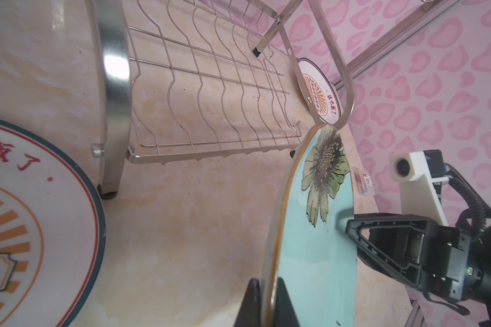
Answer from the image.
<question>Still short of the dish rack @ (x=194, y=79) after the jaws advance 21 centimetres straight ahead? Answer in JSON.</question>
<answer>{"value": true}</answer>
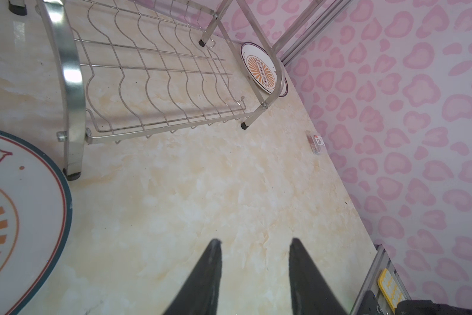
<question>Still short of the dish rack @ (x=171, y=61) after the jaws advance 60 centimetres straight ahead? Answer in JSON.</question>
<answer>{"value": false}</answer>
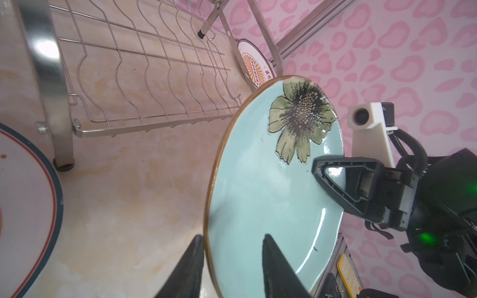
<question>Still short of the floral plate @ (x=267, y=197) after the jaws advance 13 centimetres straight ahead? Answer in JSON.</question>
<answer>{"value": false}</answer>
